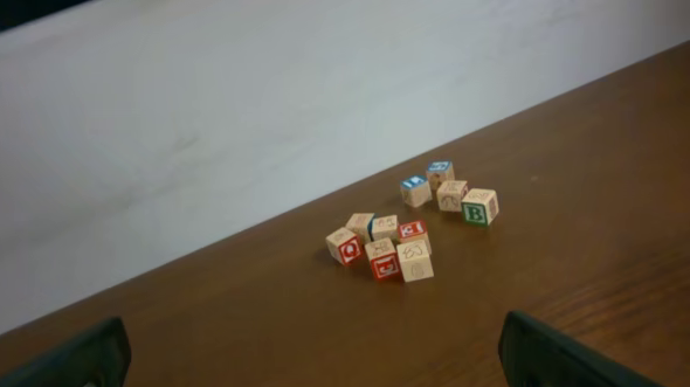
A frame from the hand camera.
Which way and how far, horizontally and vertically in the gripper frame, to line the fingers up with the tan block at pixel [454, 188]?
17.3 centimetres to the right, 12.6 centimetres down
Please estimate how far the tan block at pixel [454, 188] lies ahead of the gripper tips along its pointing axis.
~36.6 centimetres
